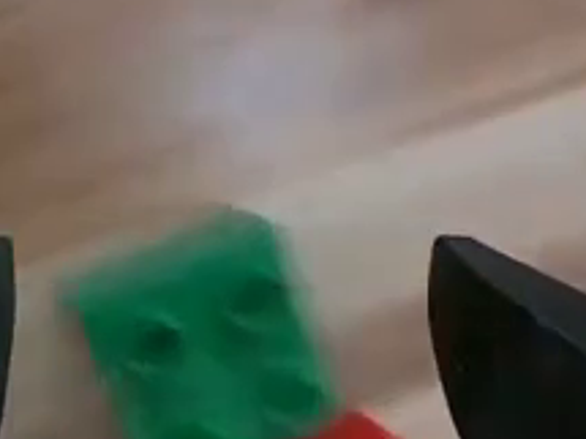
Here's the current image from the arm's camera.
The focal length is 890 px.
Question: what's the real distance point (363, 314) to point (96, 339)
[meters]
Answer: 0.056 meters

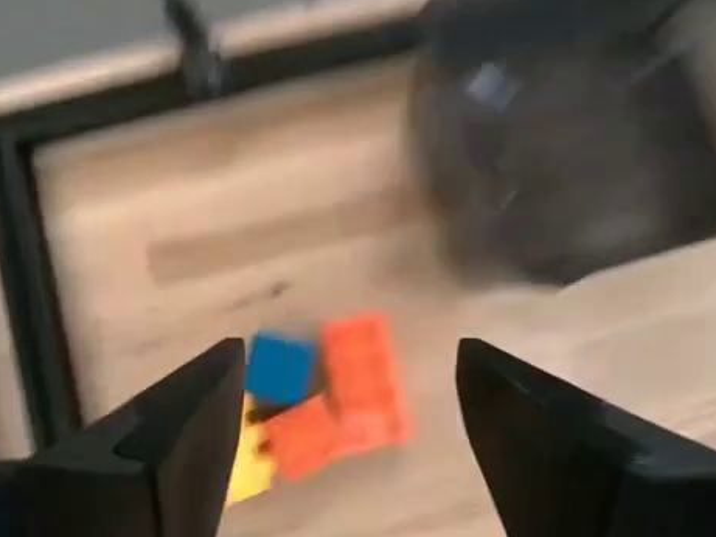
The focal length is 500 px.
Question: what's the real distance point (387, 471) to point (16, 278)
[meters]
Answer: 0.213 meters

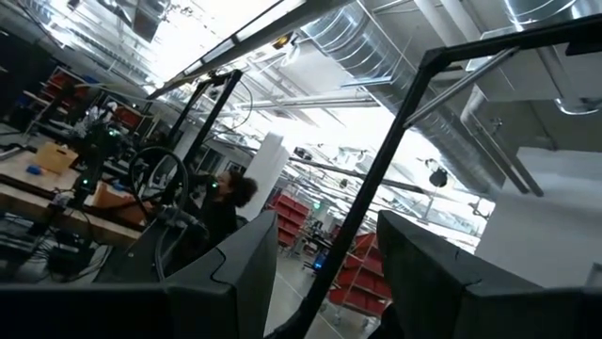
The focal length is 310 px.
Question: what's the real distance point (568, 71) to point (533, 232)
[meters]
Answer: 2.094 meters

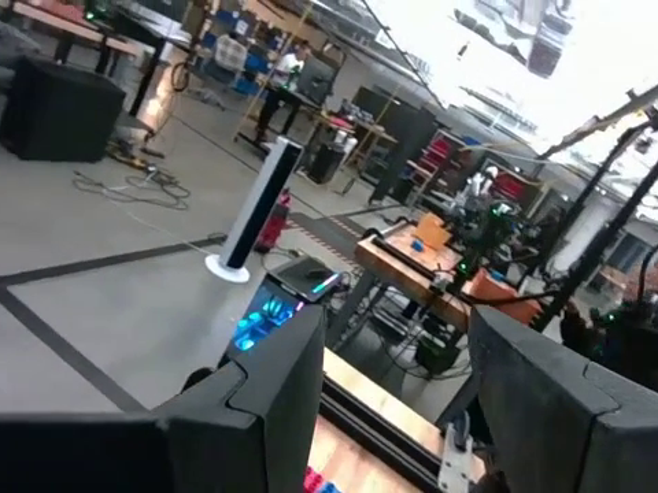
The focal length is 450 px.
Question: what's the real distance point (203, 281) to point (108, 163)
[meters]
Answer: 1.465 meters

